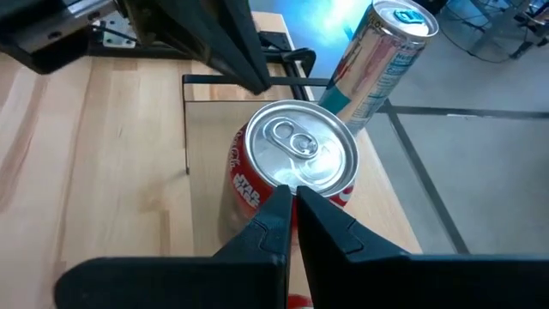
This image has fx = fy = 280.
Distance between the shelf at column 207, row 129 and the red cola can at column 287, row 167 please
0.16m
Camera-wise, the shelf at column 207, row 129 or the spot at pixel column 400, row 83, which is closer?
the shelf at column 207, row 129
Can you estimate how far the spot at pixel column 475, row 154 is from the spot at pixel column 88, row 61?
2.19m
Find the distance between the spot at pixel column 509, row 67 and the spot at pixel column 400, row 83.
1.42m
how about the spot at pixel column 188, row 118, is it farther than 0.36m from the camera
no
